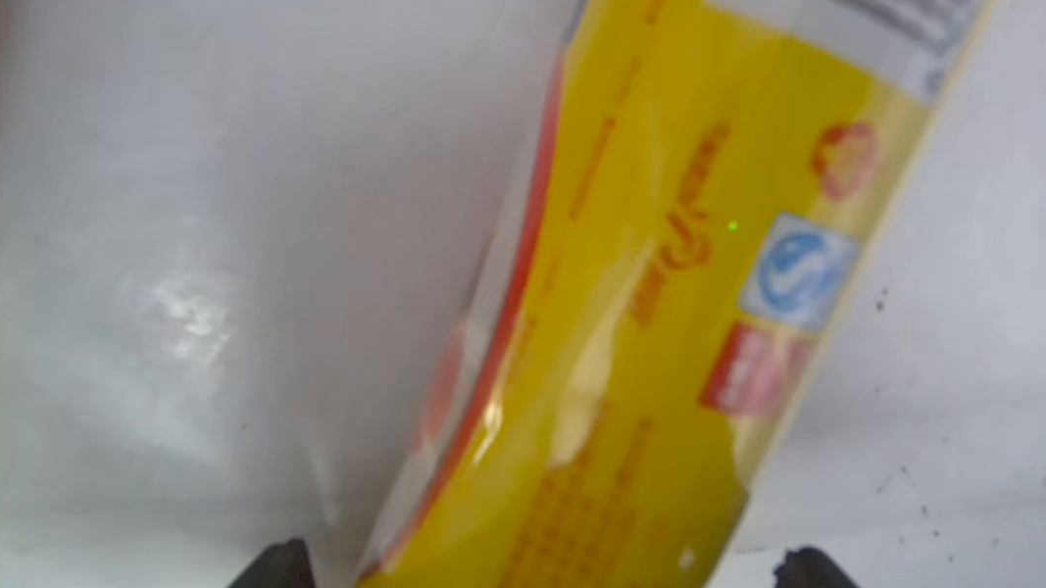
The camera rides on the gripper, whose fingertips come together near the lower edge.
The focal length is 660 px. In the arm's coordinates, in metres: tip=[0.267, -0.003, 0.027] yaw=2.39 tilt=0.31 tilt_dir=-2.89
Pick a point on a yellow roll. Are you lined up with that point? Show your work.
Yellow roll: pixel (644, 345)
Going straight down, the gripper lands at: (540, 519)
Offset right in the image ≈ 0.004 m
Offset up in the image ≈ 0.046 m
Image right, in the arm's axes = (cos(yaw), sin(yaw)) = (cos(2.39), sin(2.39)) = (-0.731, 0.683)
Image up, in the arm's axes = (-sin(yaw), cos(yaw)) = (-0.683, -0.731)
Move = offset right × image right + offset up × image up = 0.004 × (-0.731, 0.683) + 0.046 × (-0.683, -0.731) = (-0.034, -0.031) m
Goal = tip + move = (0.267, -0.003) + (-0.034, -0.031) = (0.233, -0.034) m
Length of the move = √((-0.034)² + (-0.031)²) = 0.046 m
Lined up (within 0.02 m)? 0.046 ≥ 0.02, so no
